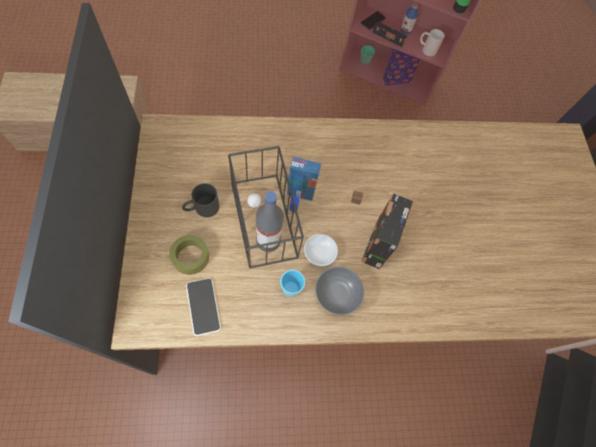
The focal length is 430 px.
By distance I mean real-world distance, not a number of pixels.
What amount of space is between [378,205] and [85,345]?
3.106 feet

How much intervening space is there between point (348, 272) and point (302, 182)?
30.6cm

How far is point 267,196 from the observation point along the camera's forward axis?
107.9 centimetres

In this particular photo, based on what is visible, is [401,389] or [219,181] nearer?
[219,181]

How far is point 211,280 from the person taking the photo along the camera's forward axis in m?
1.280

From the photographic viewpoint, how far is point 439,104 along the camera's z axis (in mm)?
2569

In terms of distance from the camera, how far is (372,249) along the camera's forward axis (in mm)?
1242

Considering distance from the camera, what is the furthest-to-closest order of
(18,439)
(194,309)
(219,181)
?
(18,439)
(219,181)
(194,309)

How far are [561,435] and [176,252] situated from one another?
164.7 cm

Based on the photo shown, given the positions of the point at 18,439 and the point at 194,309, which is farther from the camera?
the point at 18,439

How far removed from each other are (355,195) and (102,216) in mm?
762

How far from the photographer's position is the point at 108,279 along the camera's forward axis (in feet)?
4.091

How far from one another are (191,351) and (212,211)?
2.752 feet

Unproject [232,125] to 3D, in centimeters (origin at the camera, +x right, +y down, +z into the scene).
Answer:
(-23.1, -34.3, 151.6)

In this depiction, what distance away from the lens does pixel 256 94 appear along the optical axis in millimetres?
2488

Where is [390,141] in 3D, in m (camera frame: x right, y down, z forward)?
(0.331, -0.293, 1.545)

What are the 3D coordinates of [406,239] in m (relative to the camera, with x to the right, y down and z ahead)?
(0.349, 0.052, 1.394)

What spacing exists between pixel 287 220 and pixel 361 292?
1.063 feet

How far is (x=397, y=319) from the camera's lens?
1286mm

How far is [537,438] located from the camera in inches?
73.11

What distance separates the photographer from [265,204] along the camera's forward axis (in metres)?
1.103

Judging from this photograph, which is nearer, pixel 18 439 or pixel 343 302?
pixel 343 302

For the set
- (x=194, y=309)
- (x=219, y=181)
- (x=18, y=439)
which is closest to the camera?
(x=194, y=309)
